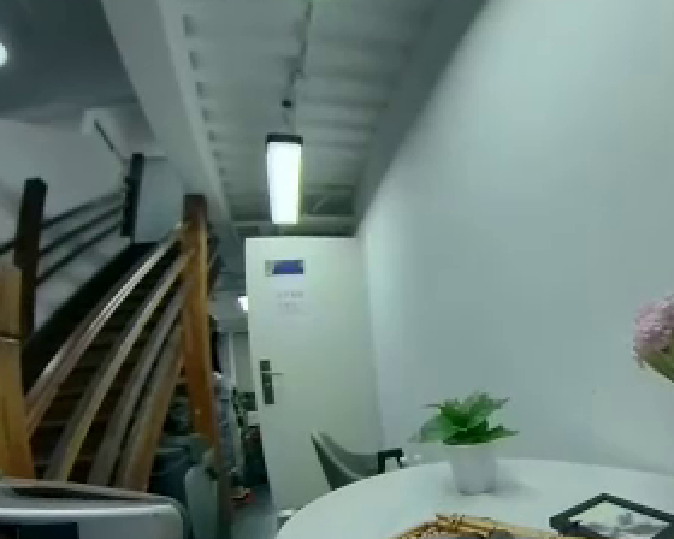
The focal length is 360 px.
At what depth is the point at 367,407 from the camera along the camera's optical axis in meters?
2.723

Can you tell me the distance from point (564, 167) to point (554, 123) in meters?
0.122

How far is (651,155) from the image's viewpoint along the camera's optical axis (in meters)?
0.476

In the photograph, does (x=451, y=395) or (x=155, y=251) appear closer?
(x=451, y=395)

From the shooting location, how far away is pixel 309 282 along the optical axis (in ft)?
9.714

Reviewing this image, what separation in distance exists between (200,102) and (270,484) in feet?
8.533

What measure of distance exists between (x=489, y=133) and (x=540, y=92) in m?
0.258

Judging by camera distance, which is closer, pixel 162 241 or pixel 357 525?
pixel 357 525

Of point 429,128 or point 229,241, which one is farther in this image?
point 229,241

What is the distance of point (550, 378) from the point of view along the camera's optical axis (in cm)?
72.5

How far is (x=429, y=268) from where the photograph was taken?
1.571 meters

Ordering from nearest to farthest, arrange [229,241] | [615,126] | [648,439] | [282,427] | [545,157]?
[648,439]
[615,126]
[545,157]
[282,427]
[229,241]

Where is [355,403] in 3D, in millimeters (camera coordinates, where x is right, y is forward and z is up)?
(98, 2735, -1007)

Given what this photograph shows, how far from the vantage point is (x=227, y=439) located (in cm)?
310.7

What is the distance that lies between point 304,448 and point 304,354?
2.317 ft

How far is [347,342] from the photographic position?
2.850 metres

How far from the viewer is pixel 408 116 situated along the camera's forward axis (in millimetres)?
1949

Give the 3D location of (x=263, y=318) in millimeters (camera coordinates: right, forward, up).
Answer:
(-555, 2880, -355)

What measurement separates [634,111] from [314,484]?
2.905 metres

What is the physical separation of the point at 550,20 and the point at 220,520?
9.041 ft

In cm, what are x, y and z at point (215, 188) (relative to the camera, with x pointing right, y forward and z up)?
(-94.9, 305.4, 62.7)

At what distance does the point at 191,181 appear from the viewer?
2.870 metres

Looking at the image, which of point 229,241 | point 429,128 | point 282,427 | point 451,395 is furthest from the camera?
point 229,241
